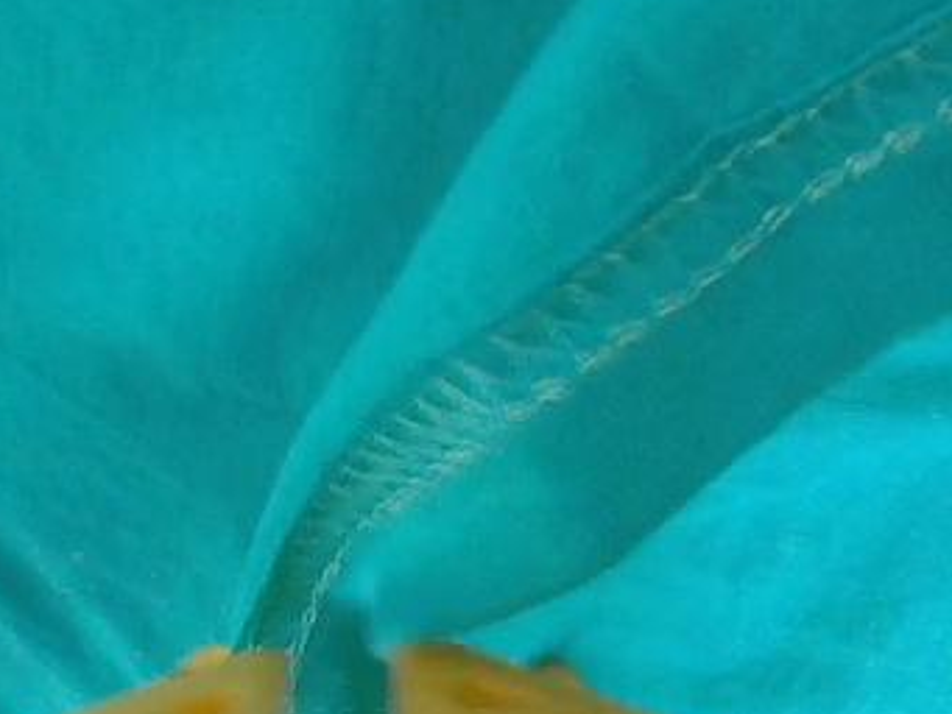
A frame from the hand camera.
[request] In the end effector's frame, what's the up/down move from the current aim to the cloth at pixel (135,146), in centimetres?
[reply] Up 2.4 centimetres.
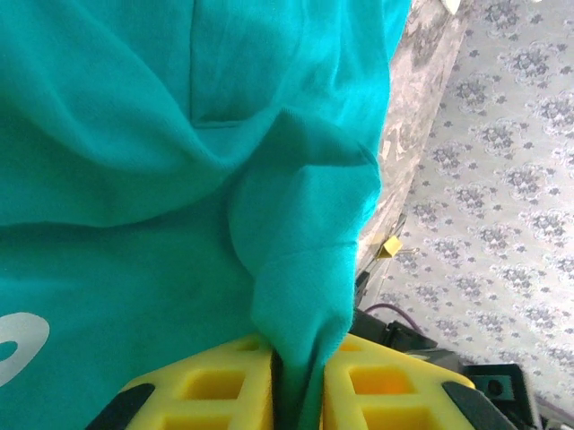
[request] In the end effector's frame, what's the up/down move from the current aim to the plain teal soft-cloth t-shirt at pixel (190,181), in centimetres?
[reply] Up 3.9 centimetres.
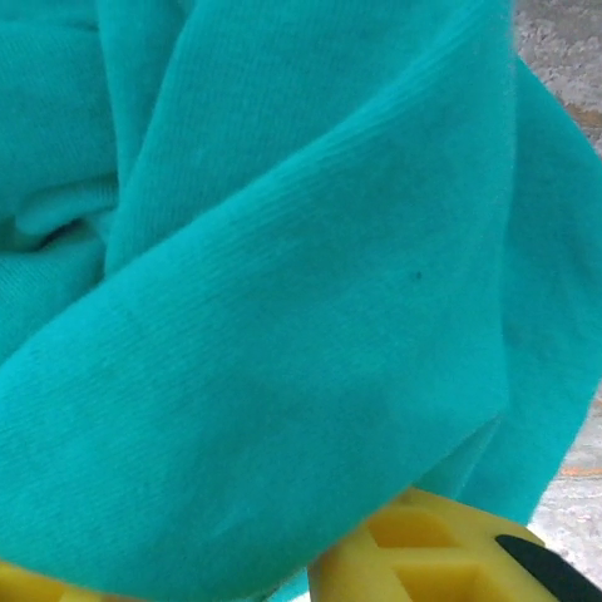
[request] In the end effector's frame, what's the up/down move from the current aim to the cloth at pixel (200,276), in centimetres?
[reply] Up 5.1 centimetres.
